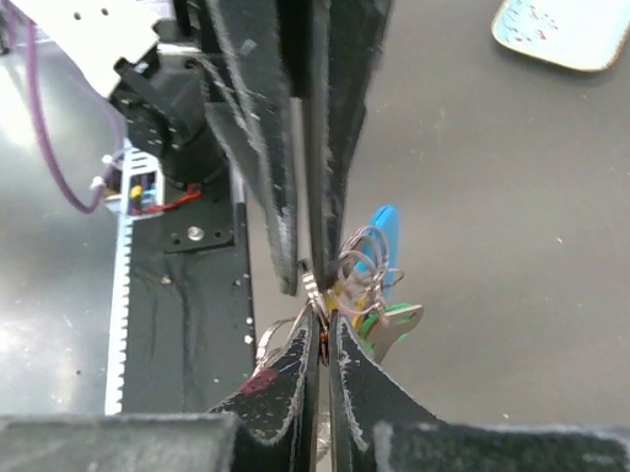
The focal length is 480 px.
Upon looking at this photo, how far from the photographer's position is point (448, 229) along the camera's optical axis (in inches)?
17.62

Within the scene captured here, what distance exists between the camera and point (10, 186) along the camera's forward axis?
1.764 ft

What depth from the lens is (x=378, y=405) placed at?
0.261ft

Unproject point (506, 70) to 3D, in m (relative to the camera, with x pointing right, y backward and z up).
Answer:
(0.215, -0.535, 0.185)

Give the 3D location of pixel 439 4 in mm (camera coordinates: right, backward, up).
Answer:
(155, -604, 289)

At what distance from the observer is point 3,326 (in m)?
0.452

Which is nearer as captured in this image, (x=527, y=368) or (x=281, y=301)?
(x=527, y=368)

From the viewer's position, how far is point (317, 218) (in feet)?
0.466

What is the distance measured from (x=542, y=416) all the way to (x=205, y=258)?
0.321 metres

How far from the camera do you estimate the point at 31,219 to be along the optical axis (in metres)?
0.511

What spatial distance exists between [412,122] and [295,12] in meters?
0.396

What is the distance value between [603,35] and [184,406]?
0.574 metres

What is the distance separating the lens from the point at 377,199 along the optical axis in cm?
47.3

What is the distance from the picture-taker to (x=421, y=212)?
0.460 meters

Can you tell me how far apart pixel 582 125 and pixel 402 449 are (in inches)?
21.39

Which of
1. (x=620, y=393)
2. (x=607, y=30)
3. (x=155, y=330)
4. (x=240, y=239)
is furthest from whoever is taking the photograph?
(x=607, y=30)

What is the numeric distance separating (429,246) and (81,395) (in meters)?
0.330

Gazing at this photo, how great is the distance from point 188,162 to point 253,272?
0.394 feet

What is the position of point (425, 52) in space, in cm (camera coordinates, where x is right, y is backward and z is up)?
(13.0, -56.5, 21.4)

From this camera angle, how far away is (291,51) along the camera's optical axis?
0.144m

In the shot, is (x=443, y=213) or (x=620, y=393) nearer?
(x=620, y=393)

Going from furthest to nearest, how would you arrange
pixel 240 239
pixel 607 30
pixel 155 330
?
pixel 607 30 → pixel 240 239 → pixel 155 330

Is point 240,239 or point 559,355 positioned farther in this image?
point 240,239
